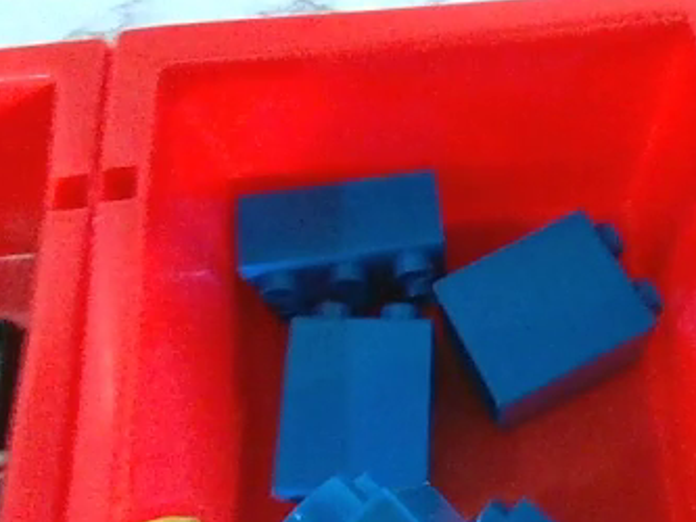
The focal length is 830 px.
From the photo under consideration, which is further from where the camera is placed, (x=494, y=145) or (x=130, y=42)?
(x=494, y=145)

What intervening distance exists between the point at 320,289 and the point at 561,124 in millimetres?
68

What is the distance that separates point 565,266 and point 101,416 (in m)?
0.100

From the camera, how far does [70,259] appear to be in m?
0.147

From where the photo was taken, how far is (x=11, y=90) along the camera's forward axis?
0.545 ft

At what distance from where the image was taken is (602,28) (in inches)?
5.90

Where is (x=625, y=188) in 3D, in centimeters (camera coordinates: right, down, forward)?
(7.0, -1.8, 20.2)

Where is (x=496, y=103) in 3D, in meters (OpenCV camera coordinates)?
(0.031, -0.033, 0.170)

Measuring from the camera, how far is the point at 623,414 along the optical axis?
0.194m

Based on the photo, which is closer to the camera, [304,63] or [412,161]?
[304,63]

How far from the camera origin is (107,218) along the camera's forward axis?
14.8 cm

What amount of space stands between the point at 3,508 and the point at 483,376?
0.093 m

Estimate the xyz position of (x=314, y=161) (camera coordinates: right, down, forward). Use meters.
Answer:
(-0.007, -0.023, 0.191)

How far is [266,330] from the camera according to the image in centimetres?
21.2

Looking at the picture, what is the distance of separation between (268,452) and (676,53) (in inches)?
5.06

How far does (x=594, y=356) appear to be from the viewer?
0.170 m

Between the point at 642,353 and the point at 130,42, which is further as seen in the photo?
the point at 642,353

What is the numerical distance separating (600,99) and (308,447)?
3.72 inches

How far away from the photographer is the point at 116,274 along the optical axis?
0.144 meters

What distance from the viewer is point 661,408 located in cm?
19.0
